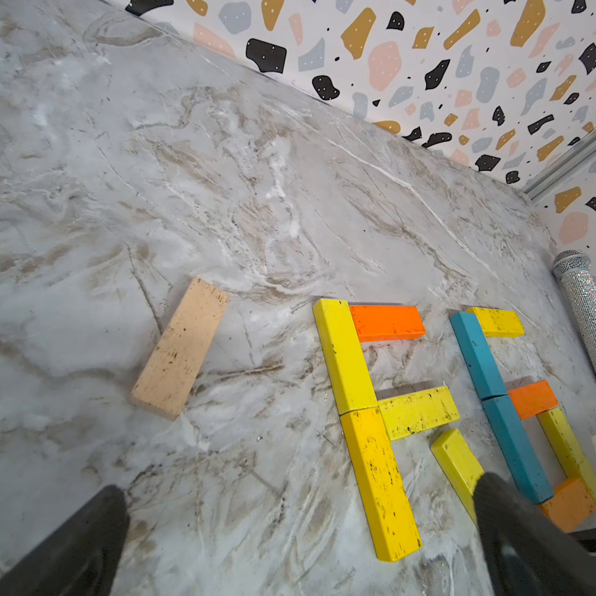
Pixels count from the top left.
Q1. Relative to my fingertips, how far to the side is the orange top bar at column 381, row 324, in cm?
A1. right 8.5 cm

Q2. Tell me how to nudge the arm so it's aiming right at the yellow side block at column 388, row 507. (in cm)
A2. right 6.7 cm / down 12.5 cm

Q3. In order to align with the short yellow top plank at column 457, row 460, should the arm translate left or right?
A3. right

Q4. State the distance between the gripper fingertips and the yellow top block at column 344, row 358. (in cm)
A4. roughly 17.7 cm

Q5. In gripper-forward terms, how far away is the yellow side block at column 388, row 507 from the tips, in cm?
A5. roughly 8.2 cm

